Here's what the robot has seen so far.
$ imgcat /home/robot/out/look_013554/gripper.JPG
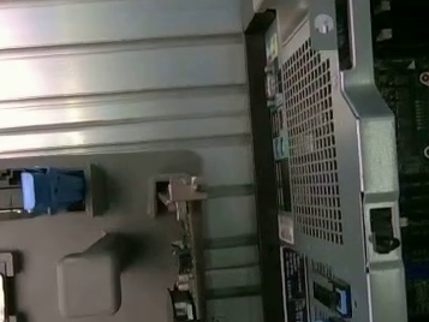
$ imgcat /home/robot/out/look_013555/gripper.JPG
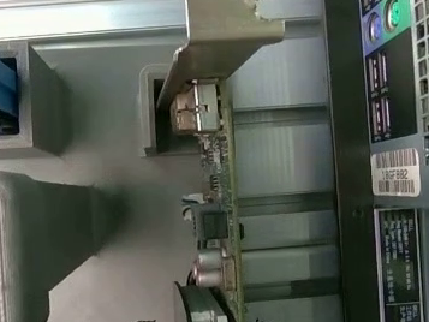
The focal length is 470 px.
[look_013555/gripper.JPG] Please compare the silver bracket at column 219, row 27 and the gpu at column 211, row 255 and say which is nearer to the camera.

The silver bracket

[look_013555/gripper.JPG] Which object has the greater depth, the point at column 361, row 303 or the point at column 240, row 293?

The point at column 361, row 303

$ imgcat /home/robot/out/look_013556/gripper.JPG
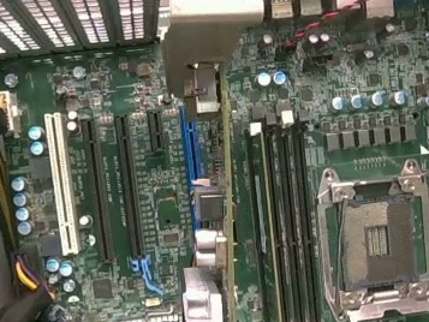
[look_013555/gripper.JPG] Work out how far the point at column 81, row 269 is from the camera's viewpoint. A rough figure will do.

~20 cm

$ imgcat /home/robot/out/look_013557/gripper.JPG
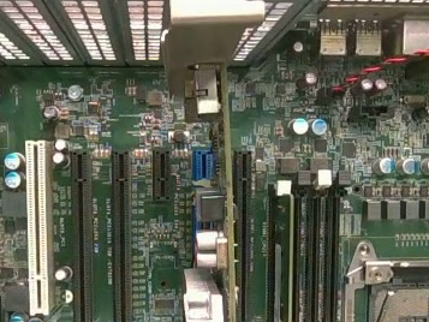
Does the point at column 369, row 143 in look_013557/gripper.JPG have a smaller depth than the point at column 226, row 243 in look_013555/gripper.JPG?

No

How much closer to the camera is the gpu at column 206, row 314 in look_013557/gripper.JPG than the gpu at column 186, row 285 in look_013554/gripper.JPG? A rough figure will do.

16 cm

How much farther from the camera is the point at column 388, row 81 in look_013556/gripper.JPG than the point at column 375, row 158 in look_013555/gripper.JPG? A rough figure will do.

12 cm

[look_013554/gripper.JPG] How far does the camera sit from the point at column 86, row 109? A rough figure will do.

~36 cm

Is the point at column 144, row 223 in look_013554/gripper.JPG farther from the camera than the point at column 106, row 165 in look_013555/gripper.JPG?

Yes

